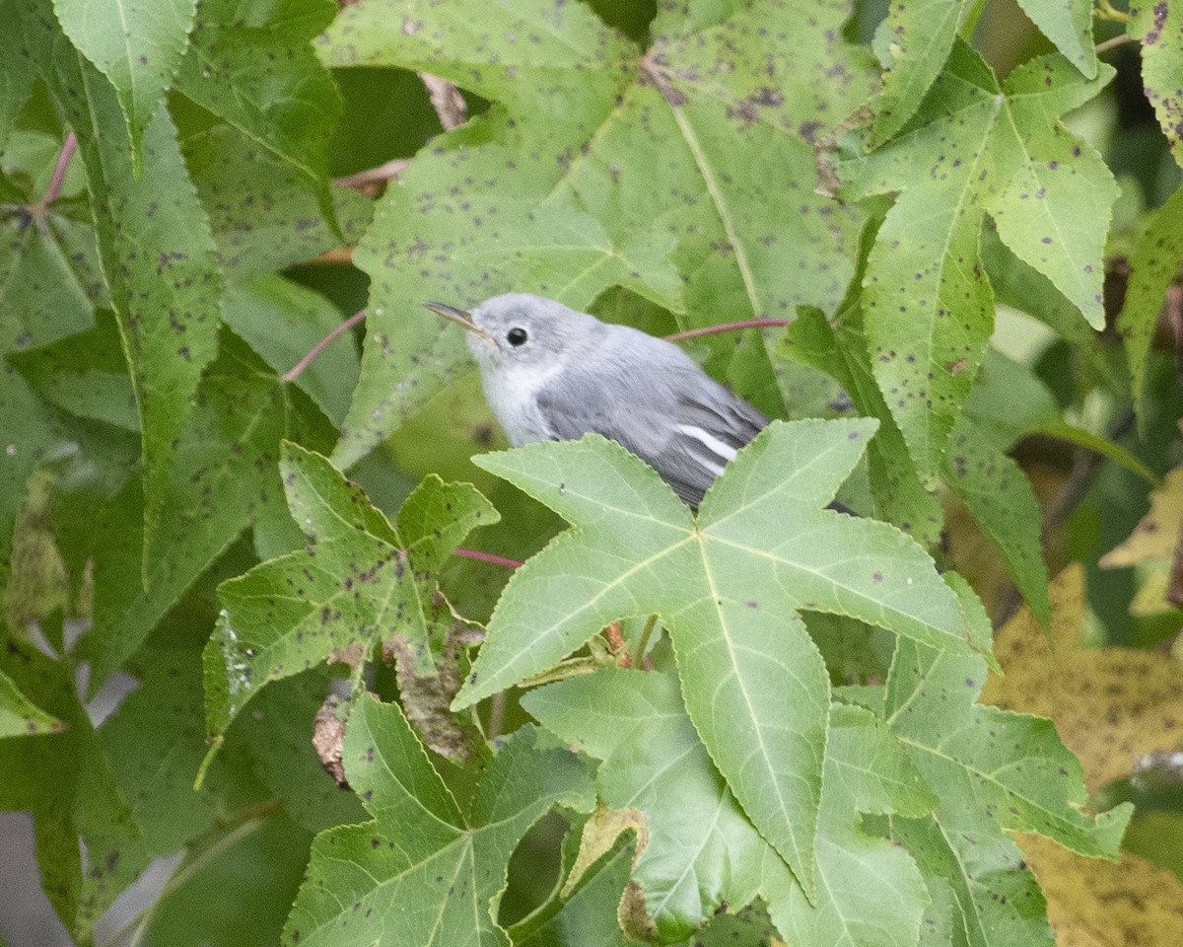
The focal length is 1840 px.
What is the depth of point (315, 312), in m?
0.415
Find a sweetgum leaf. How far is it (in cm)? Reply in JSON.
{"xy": [723, 594], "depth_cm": 29.7}
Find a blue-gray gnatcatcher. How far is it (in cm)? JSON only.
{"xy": [604, 387], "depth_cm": 38.0}
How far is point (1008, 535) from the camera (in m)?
0.369
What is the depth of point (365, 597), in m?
0.327
